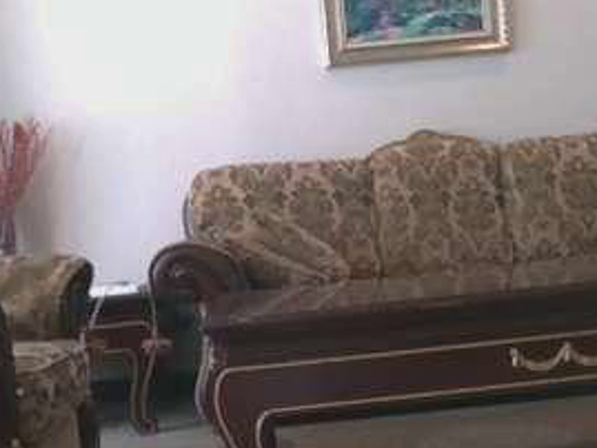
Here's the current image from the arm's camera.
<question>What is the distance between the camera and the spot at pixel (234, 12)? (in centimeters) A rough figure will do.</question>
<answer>386</answer>
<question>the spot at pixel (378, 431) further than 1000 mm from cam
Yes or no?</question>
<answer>Yes</answer>
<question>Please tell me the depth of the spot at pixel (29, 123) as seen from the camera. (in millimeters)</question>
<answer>3774</answer>
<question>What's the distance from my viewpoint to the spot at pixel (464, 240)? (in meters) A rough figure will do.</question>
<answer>3.55</answer>
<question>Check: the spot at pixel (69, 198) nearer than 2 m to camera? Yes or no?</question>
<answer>No</answer>
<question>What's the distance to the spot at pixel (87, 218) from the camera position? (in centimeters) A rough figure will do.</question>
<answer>381</answer>
